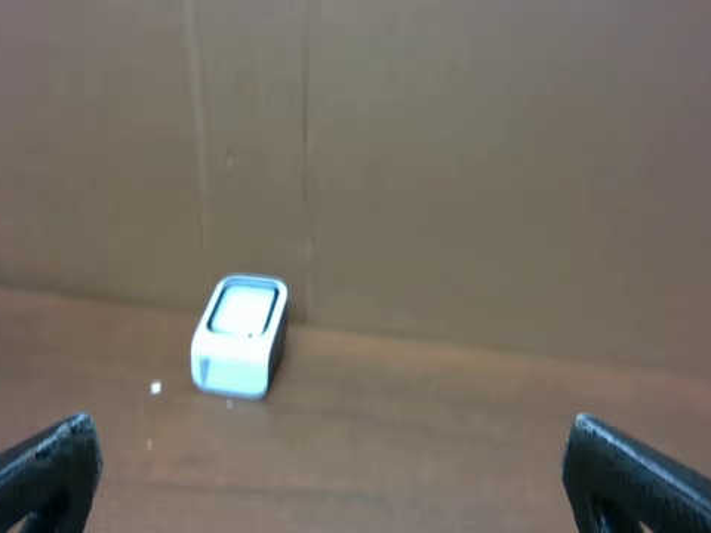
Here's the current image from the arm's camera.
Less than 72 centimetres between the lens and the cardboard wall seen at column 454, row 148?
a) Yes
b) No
a) Yes
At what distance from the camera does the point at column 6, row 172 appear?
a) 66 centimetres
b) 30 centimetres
a) 66 centimetres
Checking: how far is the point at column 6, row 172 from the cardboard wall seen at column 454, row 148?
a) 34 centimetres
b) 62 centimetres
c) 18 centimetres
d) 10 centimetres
b) 62 centimetres
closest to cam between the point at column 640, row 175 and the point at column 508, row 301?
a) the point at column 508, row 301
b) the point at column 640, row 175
b) the point at column 640, row 175
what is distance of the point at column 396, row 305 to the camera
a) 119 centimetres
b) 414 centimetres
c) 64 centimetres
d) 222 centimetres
c) 64 centimetres
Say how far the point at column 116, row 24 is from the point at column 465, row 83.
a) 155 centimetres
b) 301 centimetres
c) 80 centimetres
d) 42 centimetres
d) 42 centimetres
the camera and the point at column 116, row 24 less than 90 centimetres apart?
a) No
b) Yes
b) Yes
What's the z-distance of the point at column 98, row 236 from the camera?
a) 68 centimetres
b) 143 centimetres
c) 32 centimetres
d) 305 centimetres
a) 68 centimetres
